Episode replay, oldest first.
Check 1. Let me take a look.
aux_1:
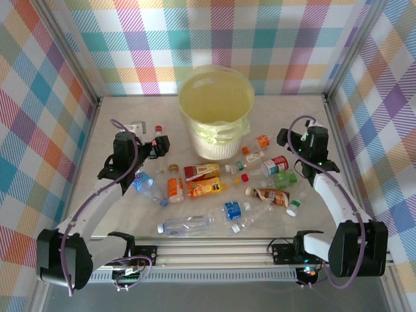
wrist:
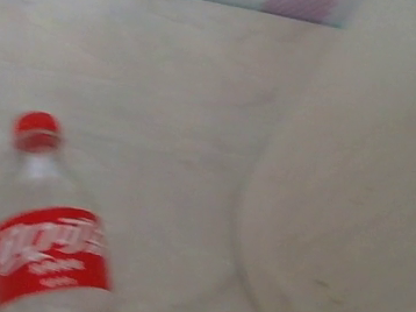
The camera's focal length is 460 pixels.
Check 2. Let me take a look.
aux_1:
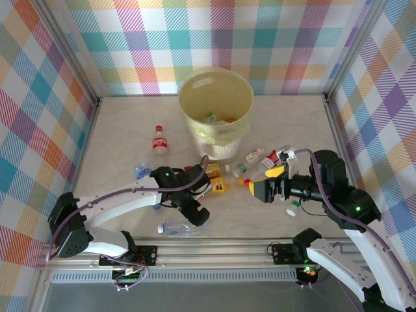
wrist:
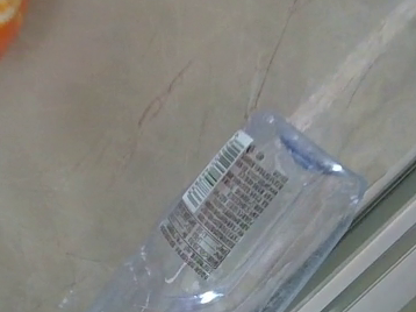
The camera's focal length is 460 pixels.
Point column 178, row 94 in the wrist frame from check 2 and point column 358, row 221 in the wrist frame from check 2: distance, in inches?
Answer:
roughly 3.8 inches
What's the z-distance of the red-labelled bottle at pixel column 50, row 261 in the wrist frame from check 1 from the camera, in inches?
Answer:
roughly 8.7 inches
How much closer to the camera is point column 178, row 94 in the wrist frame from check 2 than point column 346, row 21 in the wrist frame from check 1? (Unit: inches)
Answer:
16.0 inches
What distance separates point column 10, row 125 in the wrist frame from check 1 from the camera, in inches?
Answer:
roughly 12.9 inches
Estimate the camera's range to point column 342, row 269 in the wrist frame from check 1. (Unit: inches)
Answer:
roughly 9.2 inches
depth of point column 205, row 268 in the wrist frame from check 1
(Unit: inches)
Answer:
roughly 12.5 inches
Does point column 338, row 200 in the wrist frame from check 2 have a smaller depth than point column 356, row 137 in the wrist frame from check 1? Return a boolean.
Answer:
true
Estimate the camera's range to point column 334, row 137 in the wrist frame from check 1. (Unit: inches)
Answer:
roughly 8.8 inches
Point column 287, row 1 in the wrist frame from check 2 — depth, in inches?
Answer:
roughly 6.9 inches
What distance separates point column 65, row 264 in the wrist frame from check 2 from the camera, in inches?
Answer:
roughly 7.5 inches
